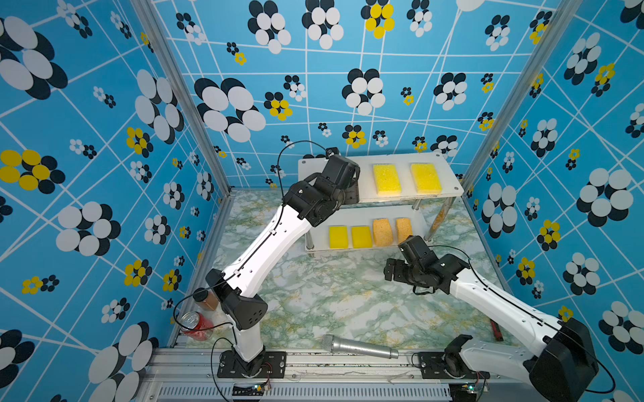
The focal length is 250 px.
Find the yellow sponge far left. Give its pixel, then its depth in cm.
(337, 235), 97.2 cm
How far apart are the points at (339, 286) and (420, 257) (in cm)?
38.9
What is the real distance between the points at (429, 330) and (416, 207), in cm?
47.7
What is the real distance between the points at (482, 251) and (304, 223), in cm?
88.0
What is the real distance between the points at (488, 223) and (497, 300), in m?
0.715
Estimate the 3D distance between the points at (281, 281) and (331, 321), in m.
0.236
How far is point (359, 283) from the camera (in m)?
0.923
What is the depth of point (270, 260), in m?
0.457
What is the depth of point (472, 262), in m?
0.974
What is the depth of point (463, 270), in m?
0.550
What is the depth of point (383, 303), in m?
0.876
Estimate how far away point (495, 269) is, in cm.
100.7
